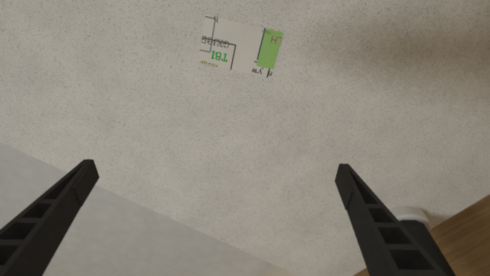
Say whether point column 485, row 117 is left of the gripper. No.
Please report the left/right offset of the card @ column 239, row 46 from the gripper. Tell me briefly. 0.007 metres to the right, roughly.
How far does the TCP still need to travel forward to reach the level of the card @ column 239, row 46? Tell me briefly. Approximately 0.225 metres.
How far do the arm's fingertips sit from point column 429, row 74? Tell me briefly. 0.324 metres away.
Please say whether point column 393, row 209 lies to the right of the robot's hand. Yes.
How far should the end effector advance along its axis to be level with point column 485, row 117? Tell me briefly. Approx. 0.222 metres.
how far is point column 393, row 209 in front of gripper along the direction its pointing
Tell me briefly. 0.219 metres from the fingertips.
